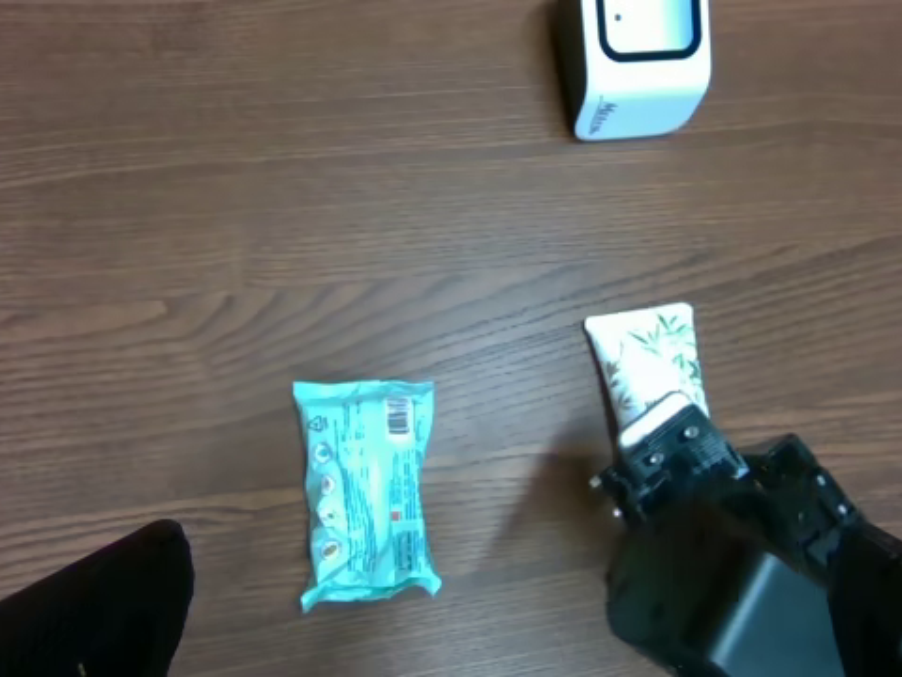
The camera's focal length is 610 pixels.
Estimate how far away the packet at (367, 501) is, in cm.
35.9
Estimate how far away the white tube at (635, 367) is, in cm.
42.9
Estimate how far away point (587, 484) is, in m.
0.402
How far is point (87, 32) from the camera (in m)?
0.399
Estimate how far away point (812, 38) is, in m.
0.505
